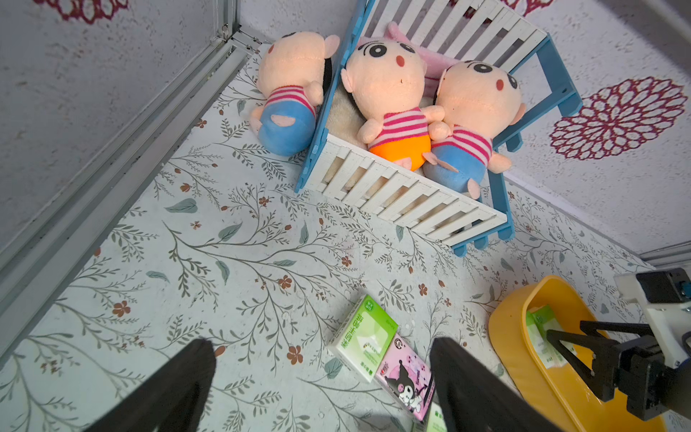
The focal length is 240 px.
For alignment with the green packet located at <361, 342>, is a left correction of the hand required?
No.
lateral/vertical alignment correction for the pink packet located at <404, 374>
Use cm.
8.7 cm right / 19.1 cm down.
Along the direction of approach, how far does the green packet located at <361, 342> lie ahead of the tips, in cm?
Approx. 12.0 cm.
How far ahead of the fingertips is the pink packet located at <404, 374>, measured along the gripper's pointing direction, in cm?
Approx. 10.8 cm.
